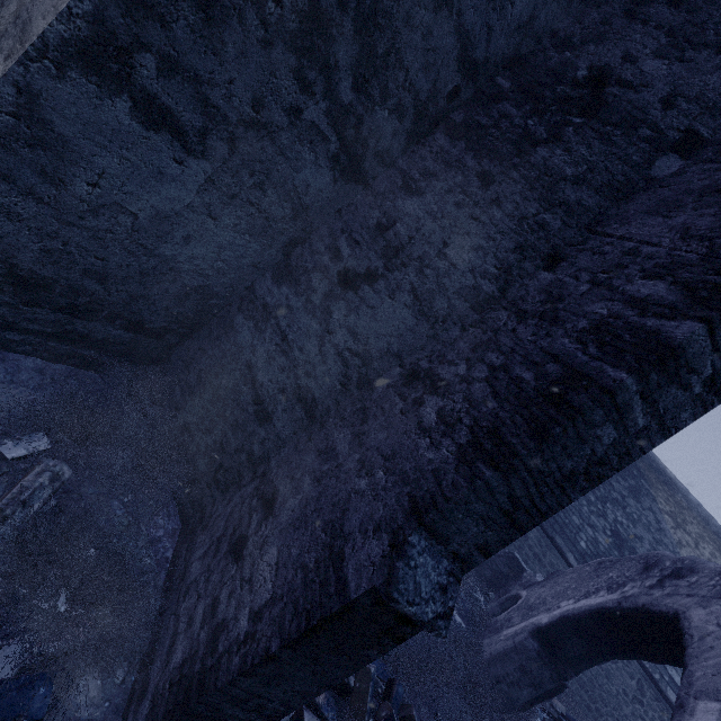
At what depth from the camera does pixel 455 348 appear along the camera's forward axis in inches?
119

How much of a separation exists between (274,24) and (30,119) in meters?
1.66

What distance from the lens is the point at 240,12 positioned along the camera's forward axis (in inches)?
91.0

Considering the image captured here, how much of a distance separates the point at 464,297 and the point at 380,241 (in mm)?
1106

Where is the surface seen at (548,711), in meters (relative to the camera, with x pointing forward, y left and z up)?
(9.09, -4.73, -8.85)

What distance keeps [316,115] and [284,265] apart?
1.54 metres

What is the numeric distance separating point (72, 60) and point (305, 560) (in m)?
3.34

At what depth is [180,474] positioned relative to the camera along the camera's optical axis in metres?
3.74

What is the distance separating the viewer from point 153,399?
417 cm

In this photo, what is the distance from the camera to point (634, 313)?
217cm

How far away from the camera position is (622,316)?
222cm

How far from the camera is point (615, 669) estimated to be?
38.0ft

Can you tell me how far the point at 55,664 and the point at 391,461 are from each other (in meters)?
2.29

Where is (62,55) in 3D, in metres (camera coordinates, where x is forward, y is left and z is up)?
(2.05, 1.70, 1.74)

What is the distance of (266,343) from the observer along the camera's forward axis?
3.95 meters

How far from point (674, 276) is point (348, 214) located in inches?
115

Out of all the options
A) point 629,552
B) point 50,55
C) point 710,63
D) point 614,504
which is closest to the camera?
point 50,55

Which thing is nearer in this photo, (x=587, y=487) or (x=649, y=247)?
(x=587, y=487)

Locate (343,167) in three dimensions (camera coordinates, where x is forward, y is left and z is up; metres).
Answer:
(3.62, 0.18, 1.94)

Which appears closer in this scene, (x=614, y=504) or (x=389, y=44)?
(x=389, y=44)

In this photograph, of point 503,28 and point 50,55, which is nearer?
point 50,55

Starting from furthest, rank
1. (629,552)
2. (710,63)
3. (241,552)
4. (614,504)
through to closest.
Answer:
1. (614,504)
2. (629,552)
3. (710,63)
4. (241,552)

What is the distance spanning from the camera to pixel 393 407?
2.96 m
